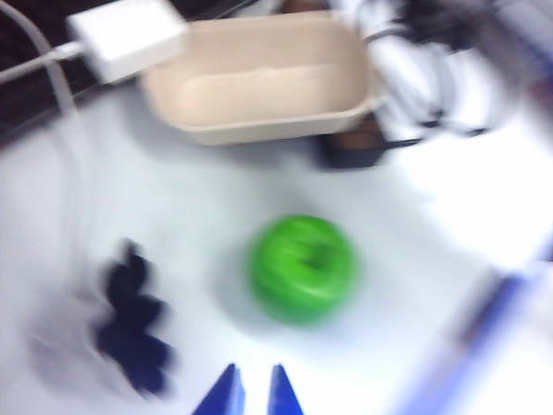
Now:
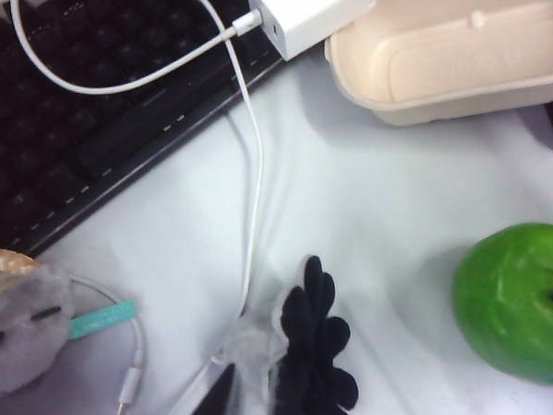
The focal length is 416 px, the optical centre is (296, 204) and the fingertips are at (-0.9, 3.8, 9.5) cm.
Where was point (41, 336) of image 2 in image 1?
out of view
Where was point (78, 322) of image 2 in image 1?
out of view
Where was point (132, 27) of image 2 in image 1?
out of view
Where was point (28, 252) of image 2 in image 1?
out of view
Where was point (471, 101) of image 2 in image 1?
[259, 130]
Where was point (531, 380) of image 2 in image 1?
[297, 325]
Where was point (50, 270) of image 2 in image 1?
out of view
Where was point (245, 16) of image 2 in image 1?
[68, 43]
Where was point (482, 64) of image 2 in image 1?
[267, 104]
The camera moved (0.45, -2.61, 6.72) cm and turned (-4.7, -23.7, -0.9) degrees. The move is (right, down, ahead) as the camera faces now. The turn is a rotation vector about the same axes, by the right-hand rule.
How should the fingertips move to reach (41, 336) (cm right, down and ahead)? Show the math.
Match in image 1: out of view, so can't triangulate
Depth ≈ 19.1 cm
Right of the camera = (x - centre x) · depth / focal length = (41 - 296) · 19.1 / 416 = -11.7 cm
Down from the camera = (y - centre y) · depth / focal length = (336 - 204) · 19.1 / 416 = 6.1 cm
From the fingertips = (right, down, depth) - fingertips = (-11.7, 6.1, 19.1) - (-0.9, 3.8, 9.5) = (-10.8, 2.3, 9.6) cm
Would the fingertips close on that exact spot? no
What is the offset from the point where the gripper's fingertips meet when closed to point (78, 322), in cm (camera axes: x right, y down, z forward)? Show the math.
Match in image 1: out of view, so can't triangulate
Depth ≈ 22.2 cm
Right of the camera ≈ -11.5 cm
Down from the camera ≈ 6.2 cm
From the fingertips = (right, down, depth) - fingertips = (-11.5, 6.2, 22.2) - (-0.9, 3.8, 9.5) = (-10.6, 2.4, 12.7) cm
Would the fingertips close on that exact spot? no
